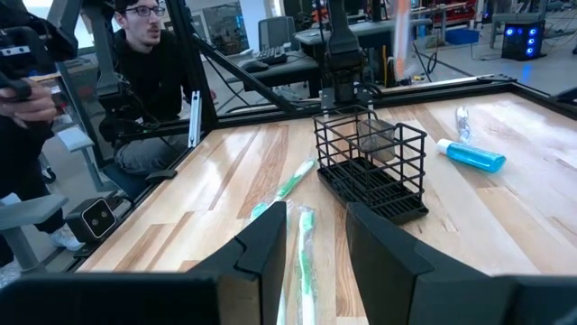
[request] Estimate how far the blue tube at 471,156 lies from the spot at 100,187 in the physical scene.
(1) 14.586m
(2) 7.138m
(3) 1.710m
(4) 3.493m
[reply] 3
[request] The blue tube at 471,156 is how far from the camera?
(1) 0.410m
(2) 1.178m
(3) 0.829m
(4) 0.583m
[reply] 1
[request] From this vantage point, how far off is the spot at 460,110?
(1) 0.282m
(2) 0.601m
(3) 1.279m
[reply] 2
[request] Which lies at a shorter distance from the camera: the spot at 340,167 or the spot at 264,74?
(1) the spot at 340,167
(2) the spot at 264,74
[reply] 1
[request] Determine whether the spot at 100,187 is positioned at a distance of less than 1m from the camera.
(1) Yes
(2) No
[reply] 2
